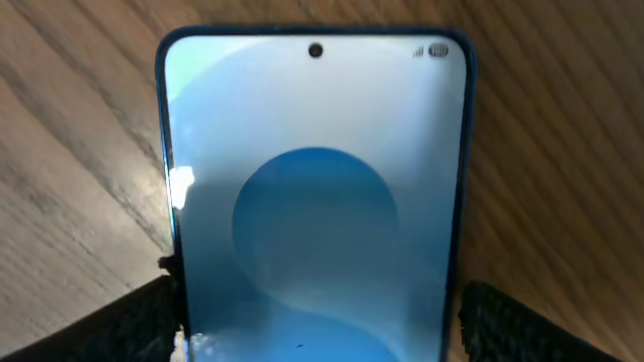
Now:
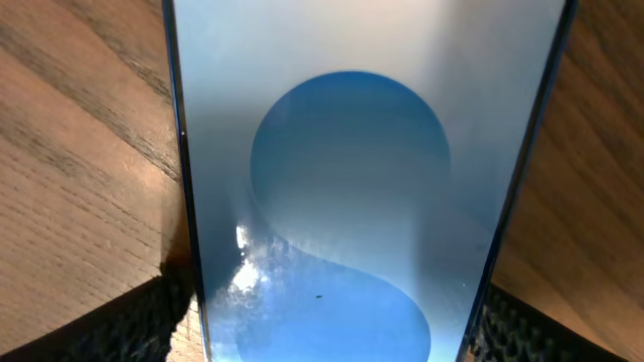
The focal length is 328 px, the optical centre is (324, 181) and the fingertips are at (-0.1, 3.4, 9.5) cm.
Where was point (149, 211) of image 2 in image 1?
[113, 254]
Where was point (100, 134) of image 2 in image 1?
[85, 181]
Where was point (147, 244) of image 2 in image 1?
[102, 286]
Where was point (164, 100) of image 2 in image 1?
[150, 161]
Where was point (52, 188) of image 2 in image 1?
[24, 223]
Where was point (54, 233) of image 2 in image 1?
[12, 265]
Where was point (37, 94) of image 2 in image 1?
[38, 140]
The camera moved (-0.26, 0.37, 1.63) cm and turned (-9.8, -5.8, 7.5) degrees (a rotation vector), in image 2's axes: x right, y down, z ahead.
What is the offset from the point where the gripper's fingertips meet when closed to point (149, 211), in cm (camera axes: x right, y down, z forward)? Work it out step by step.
In image 1: (113, 254)
Lens distortion: small
Without the rotation = (113, 254) rotated by (9.8, 5.8, -7.5) degrees = (169, 217)
Disparity in x = 169 - 149 = 20 px
Pixels from centre = 169 - 324 = -155 px
Depth = (focal length × move right - pixels from centre × move ahead) / disparity = (328 × (-0.26) - (-155) × 1.63) / 20 = (-85.28 - (-252.65)) / 20 = 167.37 / 20 = 8.4 cm
Right of the camera = (x - centre x) × depth / focal length = (149 - 324) × 8.4 / 328 = -4.5 cm
Down from the camera = (y - centre y) × depth / focal length = (211 - 181) × 8.4 / 328 = 0.8 cm
Offset = (right, down, depth) - fingertips = (-4.5, 0.8, 8.4) - (-0.1, 3.4, 9.5) = (-4.4, -2.6, -1.1) cm
Between the fingers? no
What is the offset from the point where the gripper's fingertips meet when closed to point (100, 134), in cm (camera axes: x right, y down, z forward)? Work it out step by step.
In image 1: (85, 181)
Lens distortion: small
Without the rotation = (85, 181) rotated by (9.8, 5.8, -7.5) degrees = (129, 154)
Disparity in x = 129 - 100 = 29 px
Pixels from centre = 129 - 324 = -195 px
Depth = (focal length × move right - pixels from centre × move ahead) / disparity = (328 × (-0.26) - (-195) × 1.63) / 29 = (-85.28 - (-317.85)) / 29 = 232.57 / 29 = 8.0 cm
Right of the camera = (x - centre x) × depth / focal length = (100 - 324) × 8.0 / 328 = -5.5 cm
Down from the camera = (y - centre y) × depth / focal length = (134 - 181) × 8.0 / 328 = -1.1 cm
Offset = (right, down, depth) - fingertips = (-5.5, -1.1, 8.0) - (-0.1, 3.4, 9.5) = (-5.4, -4.5, -1.5) cm
Between the fingers? no
